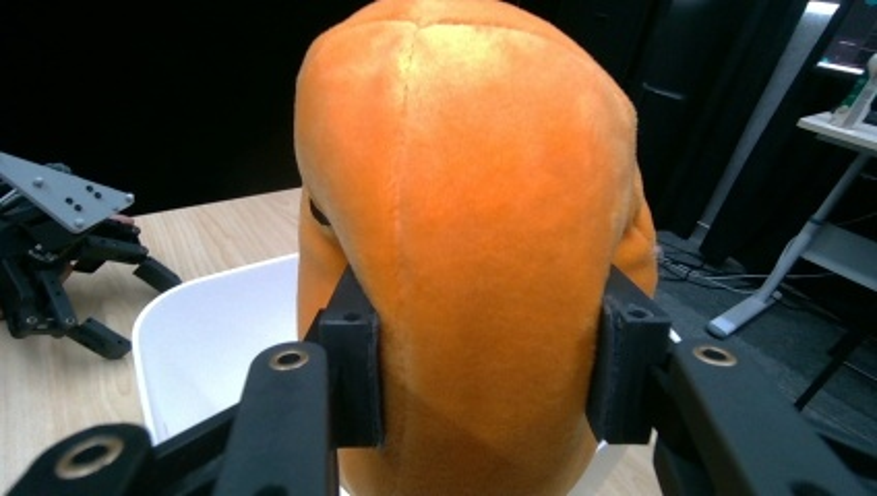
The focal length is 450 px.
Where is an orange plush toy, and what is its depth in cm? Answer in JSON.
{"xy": [466, 120], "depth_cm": 6.8}
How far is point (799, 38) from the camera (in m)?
1.559
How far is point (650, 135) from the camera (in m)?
1.858
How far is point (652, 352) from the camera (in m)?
0.073
